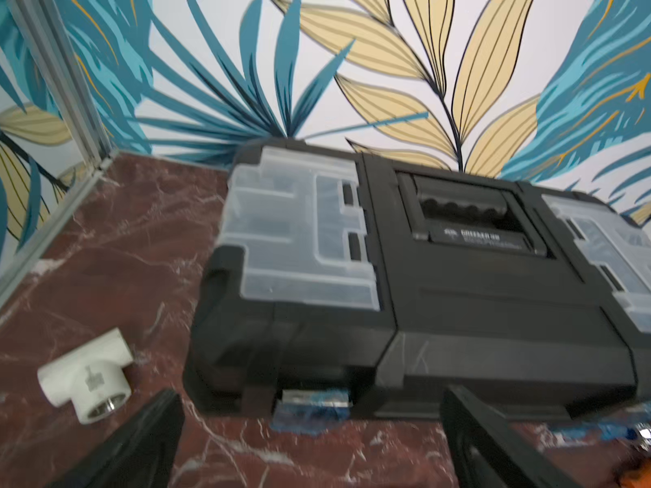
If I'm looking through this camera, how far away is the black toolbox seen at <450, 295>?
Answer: Somewhere near 179 mm.
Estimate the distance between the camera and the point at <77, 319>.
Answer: That's 275 mm.
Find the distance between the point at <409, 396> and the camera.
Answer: I'd estimate 186 mm.
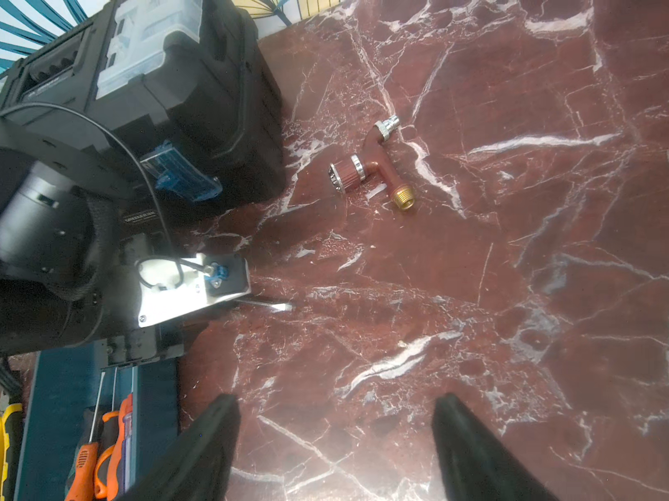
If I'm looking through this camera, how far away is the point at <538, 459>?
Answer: Somewhere near 222 mm.
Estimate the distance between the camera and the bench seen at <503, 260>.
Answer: That's 271 mm.
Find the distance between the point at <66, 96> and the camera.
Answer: I'd estimate 275 mm.
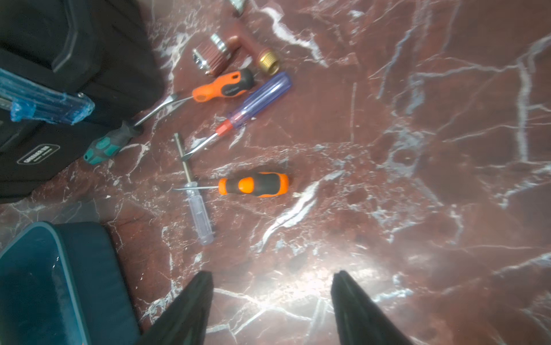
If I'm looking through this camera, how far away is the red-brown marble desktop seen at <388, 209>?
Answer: Somewhere near 191 mm.
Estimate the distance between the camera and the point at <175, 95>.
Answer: That's 277 mm.
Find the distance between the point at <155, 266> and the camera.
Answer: I'd estimate 271 mm.
